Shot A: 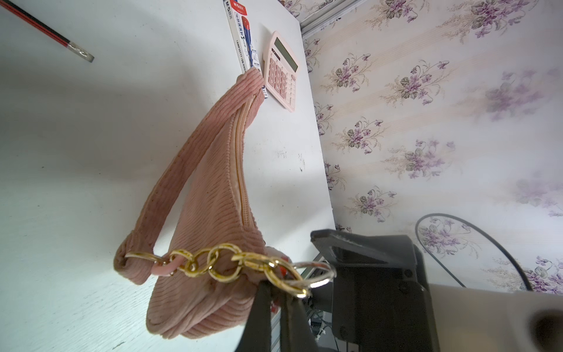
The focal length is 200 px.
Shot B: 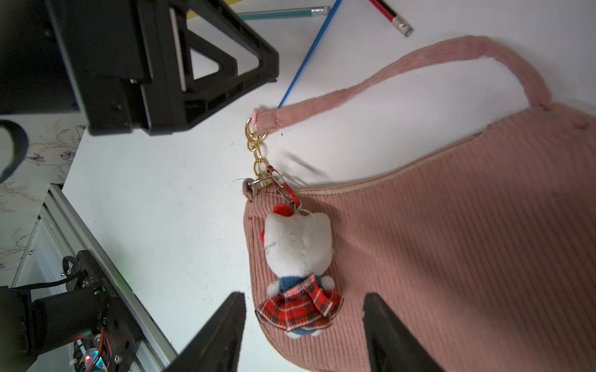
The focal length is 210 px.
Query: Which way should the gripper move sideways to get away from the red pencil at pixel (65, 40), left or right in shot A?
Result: right
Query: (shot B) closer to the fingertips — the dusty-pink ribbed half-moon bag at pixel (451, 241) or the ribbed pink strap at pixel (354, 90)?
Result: the dusty-pink ribbed half-moon bag
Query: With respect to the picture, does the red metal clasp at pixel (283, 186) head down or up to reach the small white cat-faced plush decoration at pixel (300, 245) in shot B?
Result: down
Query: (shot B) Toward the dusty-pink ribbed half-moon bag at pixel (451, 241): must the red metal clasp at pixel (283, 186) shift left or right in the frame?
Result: right
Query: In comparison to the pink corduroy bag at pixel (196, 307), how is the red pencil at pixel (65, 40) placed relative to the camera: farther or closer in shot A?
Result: farther
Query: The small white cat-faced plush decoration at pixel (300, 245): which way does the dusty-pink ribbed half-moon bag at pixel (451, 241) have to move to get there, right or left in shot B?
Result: left
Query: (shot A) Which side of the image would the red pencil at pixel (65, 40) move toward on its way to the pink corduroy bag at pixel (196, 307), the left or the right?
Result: right
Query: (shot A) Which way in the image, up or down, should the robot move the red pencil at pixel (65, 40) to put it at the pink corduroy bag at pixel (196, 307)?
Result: down
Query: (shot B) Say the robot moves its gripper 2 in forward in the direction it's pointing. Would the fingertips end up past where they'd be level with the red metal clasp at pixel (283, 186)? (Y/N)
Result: N
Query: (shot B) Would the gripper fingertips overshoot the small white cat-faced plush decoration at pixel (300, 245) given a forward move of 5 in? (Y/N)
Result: Y
